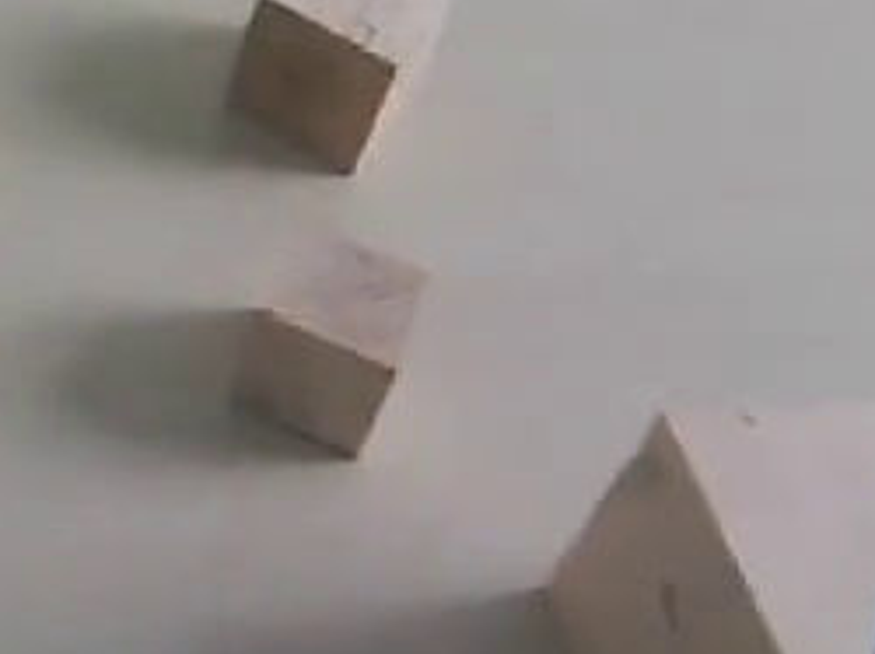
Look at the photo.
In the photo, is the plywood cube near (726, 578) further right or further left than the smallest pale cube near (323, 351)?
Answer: right
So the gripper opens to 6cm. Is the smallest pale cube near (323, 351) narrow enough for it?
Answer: yep
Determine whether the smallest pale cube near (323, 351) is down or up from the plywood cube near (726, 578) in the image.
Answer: up
